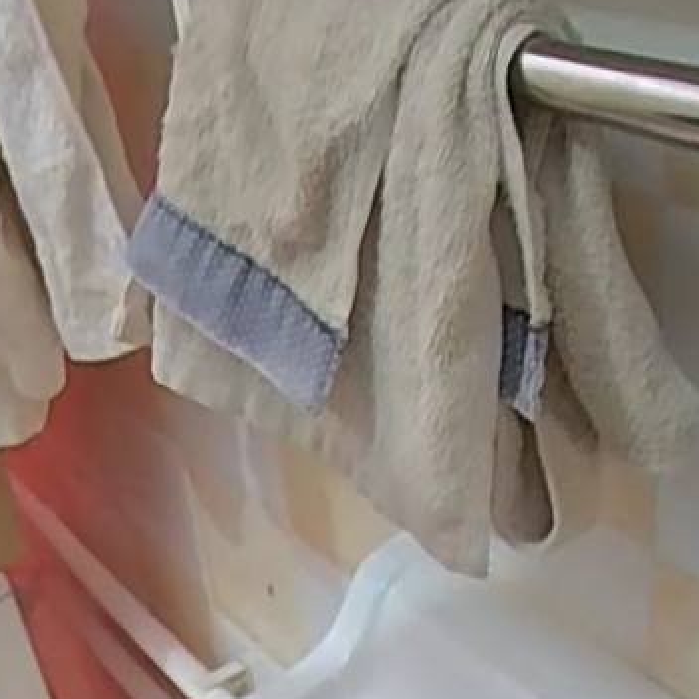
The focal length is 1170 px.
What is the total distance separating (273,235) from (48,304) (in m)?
0.192

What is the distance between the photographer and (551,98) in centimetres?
30.8

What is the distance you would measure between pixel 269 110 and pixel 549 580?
0.872 feet

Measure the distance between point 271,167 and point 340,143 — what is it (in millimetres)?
41

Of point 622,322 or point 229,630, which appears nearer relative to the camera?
point 622,322

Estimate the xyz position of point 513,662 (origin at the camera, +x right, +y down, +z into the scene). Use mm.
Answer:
(75, 144, 527)

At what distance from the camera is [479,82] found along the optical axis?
31.6 centimetres

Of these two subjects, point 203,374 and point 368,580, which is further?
point 368,580

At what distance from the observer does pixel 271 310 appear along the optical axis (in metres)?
0.404

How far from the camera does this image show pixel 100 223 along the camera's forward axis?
499 millimetres

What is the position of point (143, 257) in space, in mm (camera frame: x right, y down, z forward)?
(-73, -33, 421)

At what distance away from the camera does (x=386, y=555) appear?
60.2 cm

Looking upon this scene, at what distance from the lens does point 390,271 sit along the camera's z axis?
0.353 meters

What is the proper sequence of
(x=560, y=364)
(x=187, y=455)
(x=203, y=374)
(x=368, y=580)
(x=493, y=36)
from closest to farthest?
(x=493, y=36) → (x=560, y=364) → (x=203, y=374) → (x=368, y=580) → (x=187, y=455)

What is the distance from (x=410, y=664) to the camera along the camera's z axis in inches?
21.99

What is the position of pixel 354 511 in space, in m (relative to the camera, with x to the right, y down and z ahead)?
(0.003, 0.092, 0.660)

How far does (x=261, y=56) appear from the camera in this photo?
380 millimetres

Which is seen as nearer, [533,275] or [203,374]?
[533,275]

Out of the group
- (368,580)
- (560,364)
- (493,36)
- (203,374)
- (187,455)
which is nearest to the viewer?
(493,36)

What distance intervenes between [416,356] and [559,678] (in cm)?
22.8

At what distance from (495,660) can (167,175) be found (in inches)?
10.59

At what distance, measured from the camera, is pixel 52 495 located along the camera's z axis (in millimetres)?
1121
